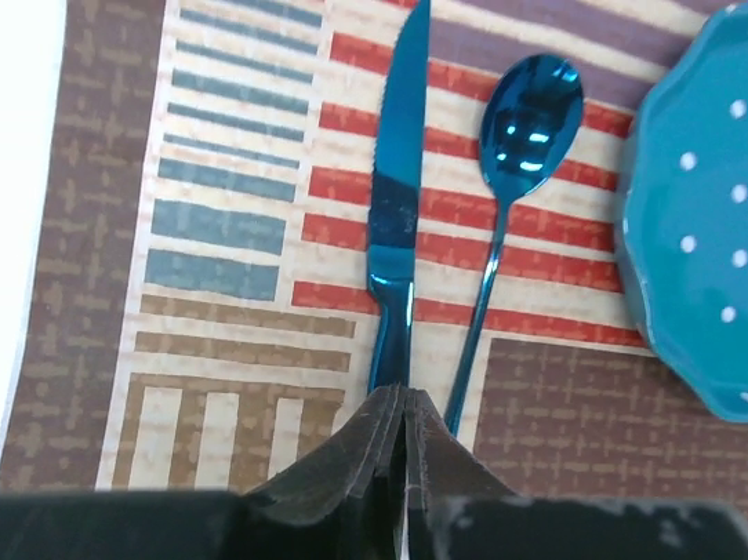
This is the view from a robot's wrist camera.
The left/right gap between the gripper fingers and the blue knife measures 8mm to the left.
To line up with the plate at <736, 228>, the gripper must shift right.
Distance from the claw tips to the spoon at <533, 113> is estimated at 124mm.
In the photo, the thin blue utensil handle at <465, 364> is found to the right of the gripper.
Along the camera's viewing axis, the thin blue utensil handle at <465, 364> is 226mm out.
